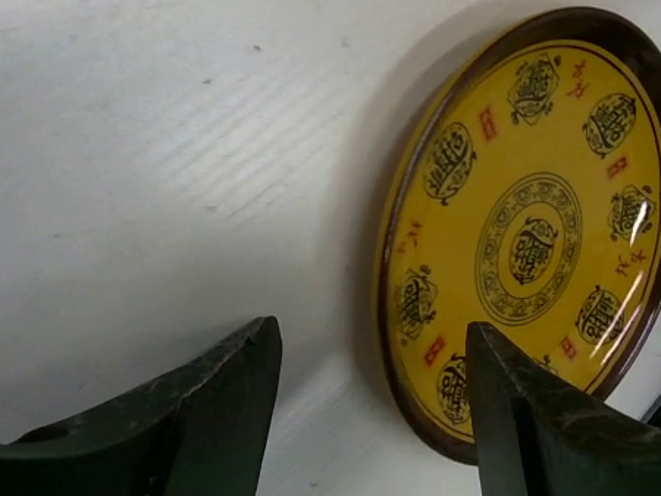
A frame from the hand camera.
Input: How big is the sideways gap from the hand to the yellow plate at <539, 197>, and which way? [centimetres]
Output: right: 5.6 centimetres
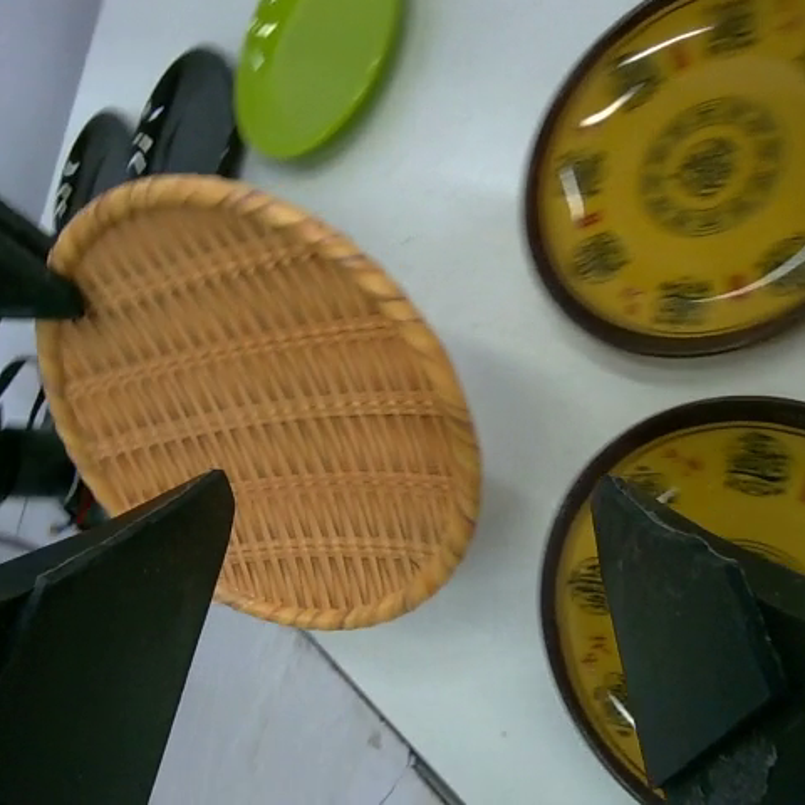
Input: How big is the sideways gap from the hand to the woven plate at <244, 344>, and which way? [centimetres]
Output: left: 6.1 centimetres
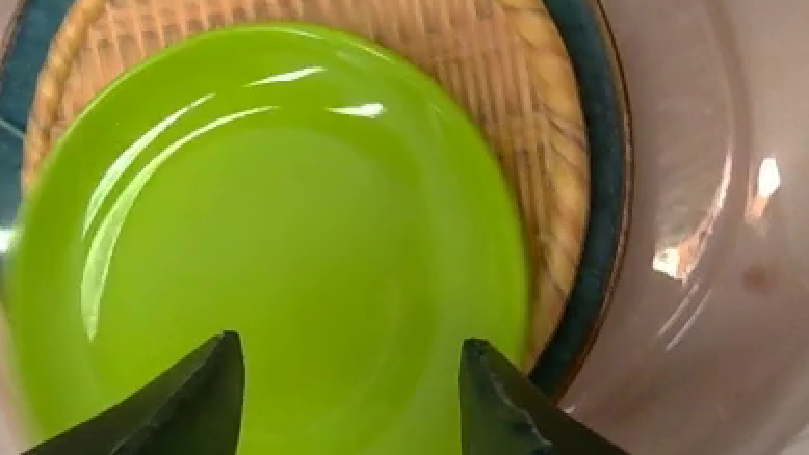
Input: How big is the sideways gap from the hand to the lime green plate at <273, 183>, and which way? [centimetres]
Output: left: 2.5 centimetres
